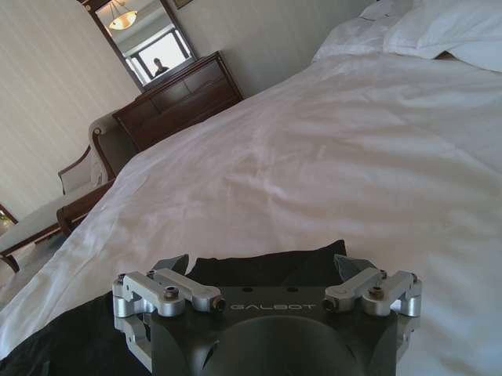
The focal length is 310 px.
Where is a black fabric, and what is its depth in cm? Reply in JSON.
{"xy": [81, 344], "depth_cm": 39.2}
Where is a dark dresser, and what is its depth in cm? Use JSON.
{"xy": [202, 90], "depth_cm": 283.5}
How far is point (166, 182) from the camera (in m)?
0.845
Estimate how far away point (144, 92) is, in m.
2.905
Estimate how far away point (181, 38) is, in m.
3.030
